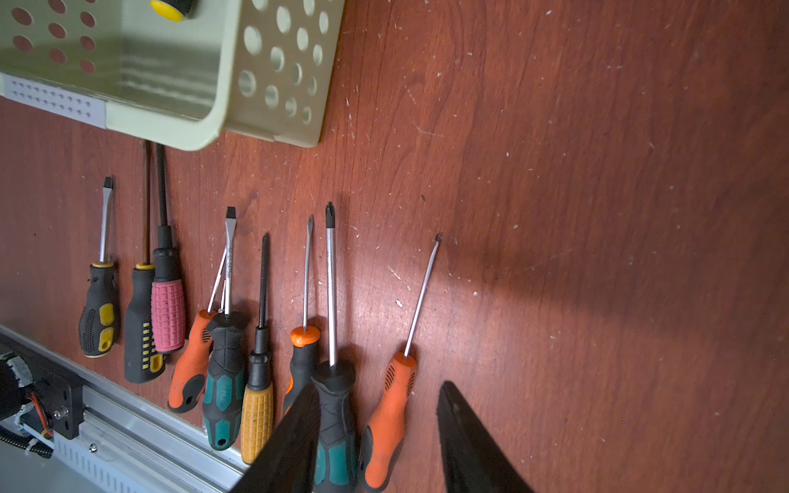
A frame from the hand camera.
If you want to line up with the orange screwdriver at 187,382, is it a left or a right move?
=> left
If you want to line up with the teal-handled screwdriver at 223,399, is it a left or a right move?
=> left
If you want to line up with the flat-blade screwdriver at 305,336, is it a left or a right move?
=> left
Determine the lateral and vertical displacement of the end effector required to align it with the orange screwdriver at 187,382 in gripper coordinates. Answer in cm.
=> left by 15.9 centimeters and down by 10.4 centimeters
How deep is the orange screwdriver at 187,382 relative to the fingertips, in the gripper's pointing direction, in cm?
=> 8.8 centimeters
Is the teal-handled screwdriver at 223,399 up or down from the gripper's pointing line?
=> down
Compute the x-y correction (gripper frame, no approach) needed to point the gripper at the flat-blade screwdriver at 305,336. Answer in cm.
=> left by 5.4 centimeters and down by 4.7 centimeters
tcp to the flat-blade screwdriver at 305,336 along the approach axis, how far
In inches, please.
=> 3.0 inches
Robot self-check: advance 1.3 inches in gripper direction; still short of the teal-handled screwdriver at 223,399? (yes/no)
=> yes
